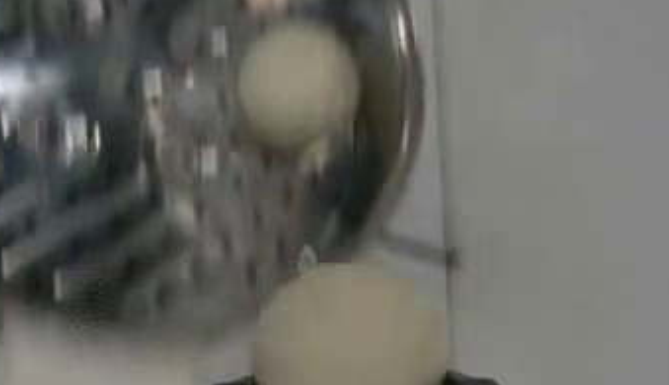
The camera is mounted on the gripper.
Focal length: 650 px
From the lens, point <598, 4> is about 52 centimetres away.
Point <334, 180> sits 39 centimetres from the camera.
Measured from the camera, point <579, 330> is 46 centimetres away.
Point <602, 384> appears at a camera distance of 44 centimetres.
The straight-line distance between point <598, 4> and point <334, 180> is 28 centimetres.
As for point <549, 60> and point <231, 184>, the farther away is point <549, 60>.
